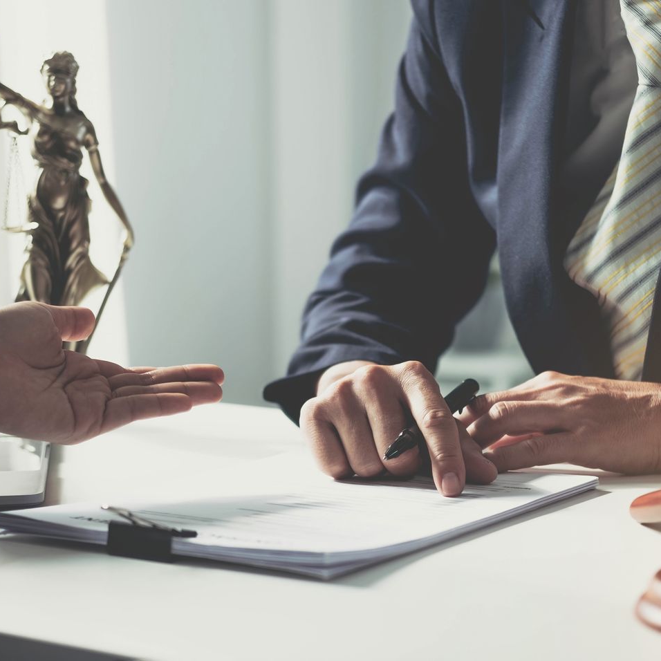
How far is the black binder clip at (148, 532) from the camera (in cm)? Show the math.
Opposite edges: (100, 507), (195, 536)
Physical size: about 6.7 cm
Apparent size = sqrt((195 - 100)^2 + (536 - 507)^2) = 99 px
Focal length: about 970 px
Depth = focal length * physical size / apparent size = 970 * 6.7 / 99 = 65.6 cm
